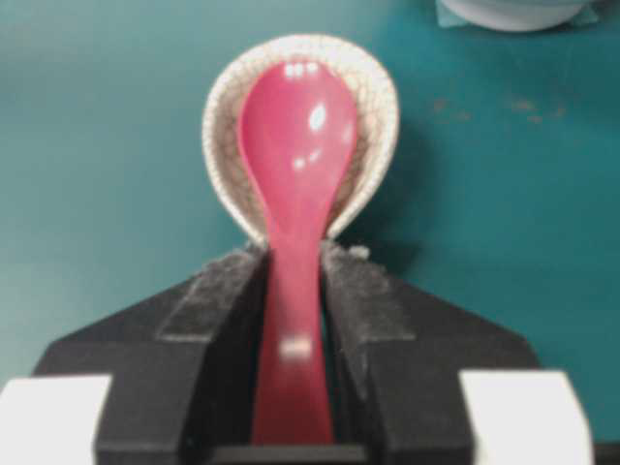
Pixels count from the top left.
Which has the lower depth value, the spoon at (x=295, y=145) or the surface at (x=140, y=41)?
the spoon at (x=295, y=145)
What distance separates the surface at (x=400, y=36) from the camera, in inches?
10.3 inches
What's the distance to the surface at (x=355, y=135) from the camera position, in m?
0.195 metres
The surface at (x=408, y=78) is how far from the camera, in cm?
24.7 centimetres
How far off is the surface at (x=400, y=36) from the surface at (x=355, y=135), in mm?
89 millimetres
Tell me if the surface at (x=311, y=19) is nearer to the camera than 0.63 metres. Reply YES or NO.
YES
